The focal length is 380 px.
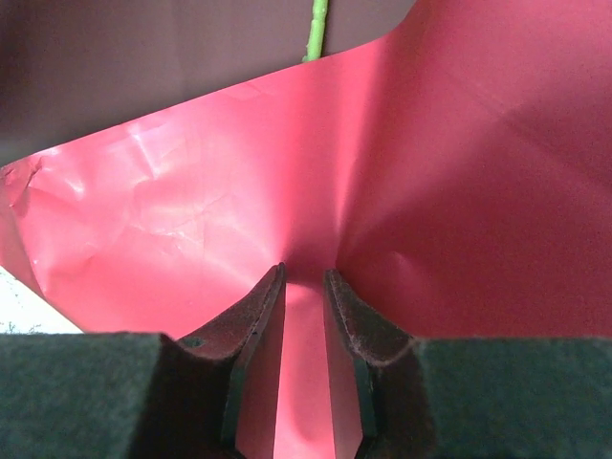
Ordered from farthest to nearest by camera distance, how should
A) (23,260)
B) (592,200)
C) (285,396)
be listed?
1. (23,260)
2. (285,396)
3. (592,200)

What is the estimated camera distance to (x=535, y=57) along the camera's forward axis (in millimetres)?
113

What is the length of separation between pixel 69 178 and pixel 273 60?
0.375ft

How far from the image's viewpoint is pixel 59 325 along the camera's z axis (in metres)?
0.23

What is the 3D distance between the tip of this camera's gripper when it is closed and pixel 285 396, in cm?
5.7

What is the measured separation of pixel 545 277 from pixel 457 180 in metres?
0.04

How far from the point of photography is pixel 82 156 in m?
0.17

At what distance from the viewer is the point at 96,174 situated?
0.17 meters

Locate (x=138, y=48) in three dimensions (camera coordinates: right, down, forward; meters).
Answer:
(-0.072, -0.076, 0.157)

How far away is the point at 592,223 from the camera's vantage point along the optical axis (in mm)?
115

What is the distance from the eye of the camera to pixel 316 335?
0.16 m

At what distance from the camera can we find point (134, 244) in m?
0.18

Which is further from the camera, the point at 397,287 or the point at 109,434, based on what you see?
the point at 397,287

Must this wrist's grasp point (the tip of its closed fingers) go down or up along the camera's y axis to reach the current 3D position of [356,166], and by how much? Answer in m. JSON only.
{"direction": "up", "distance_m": 0.042}

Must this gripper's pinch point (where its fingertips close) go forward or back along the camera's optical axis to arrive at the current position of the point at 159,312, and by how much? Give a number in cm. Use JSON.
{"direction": "forward", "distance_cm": 2.5}

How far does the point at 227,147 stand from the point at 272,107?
0.03m

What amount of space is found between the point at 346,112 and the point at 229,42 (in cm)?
5.3

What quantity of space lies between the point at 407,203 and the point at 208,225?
0.271 feet

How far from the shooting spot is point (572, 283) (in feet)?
0.40

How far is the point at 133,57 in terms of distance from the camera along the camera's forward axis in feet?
0.52

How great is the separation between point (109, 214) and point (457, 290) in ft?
0.51

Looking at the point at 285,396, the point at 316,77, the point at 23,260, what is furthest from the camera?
the point at 23,260

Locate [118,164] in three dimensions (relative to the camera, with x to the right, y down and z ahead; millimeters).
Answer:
(-87, -29, 171)

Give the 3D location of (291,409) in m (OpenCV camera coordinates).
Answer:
(-0.007, 0.080, 0.164)

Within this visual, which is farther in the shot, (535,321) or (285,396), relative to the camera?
(285,396)

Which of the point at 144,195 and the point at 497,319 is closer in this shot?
the point at 497,319

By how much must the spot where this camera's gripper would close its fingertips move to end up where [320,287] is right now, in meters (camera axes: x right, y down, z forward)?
(0.007, 0.005, 0.005)
